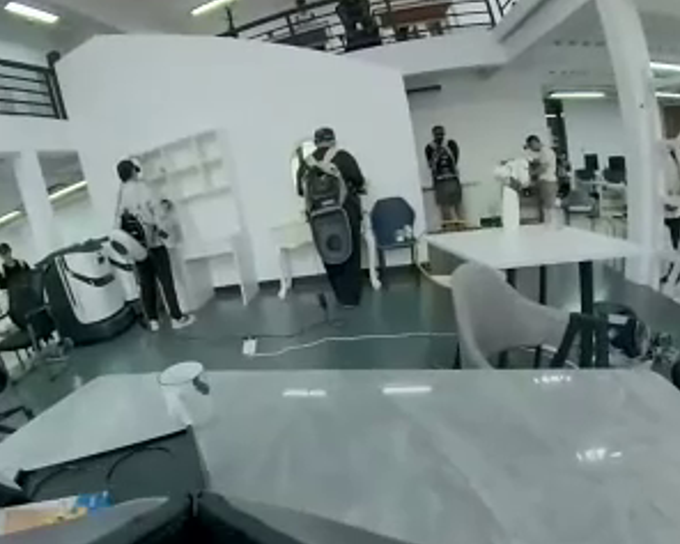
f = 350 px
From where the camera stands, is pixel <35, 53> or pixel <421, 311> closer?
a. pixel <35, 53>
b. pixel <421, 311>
b. pixel <421, 311>
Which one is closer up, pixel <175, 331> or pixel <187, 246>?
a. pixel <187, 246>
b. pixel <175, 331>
b. pixel <175, 331>
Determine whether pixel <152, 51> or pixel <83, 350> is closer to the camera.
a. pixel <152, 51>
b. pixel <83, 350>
b. pixel <83, 350>
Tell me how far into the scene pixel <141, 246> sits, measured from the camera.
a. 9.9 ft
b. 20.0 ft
a. 9.9 ft
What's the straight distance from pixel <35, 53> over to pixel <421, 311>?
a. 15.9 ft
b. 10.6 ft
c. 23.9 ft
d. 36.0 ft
c. 23.9 ft
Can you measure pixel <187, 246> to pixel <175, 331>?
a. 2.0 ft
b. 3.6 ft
b. 3.6 ft
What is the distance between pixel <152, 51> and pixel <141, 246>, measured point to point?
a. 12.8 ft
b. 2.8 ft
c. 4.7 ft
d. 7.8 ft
d. 7.8 ft
